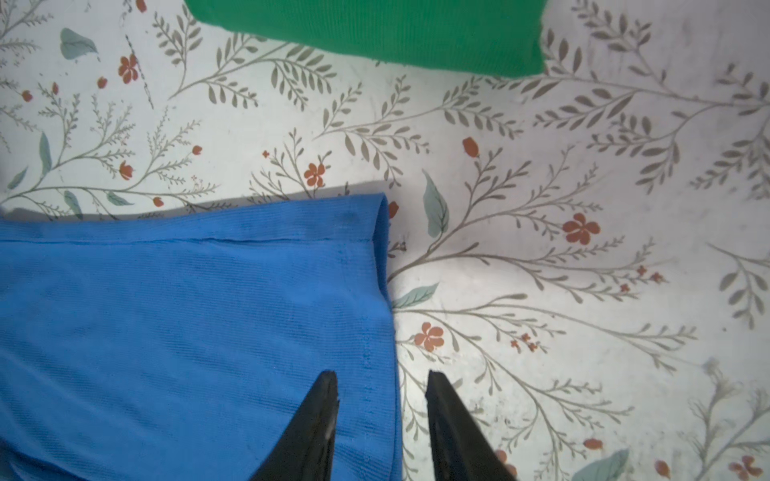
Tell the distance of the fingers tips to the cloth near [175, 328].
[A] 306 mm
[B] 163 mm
[B] 163 mm

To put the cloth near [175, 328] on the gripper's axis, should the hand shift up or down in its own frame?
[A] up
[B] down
[B] down

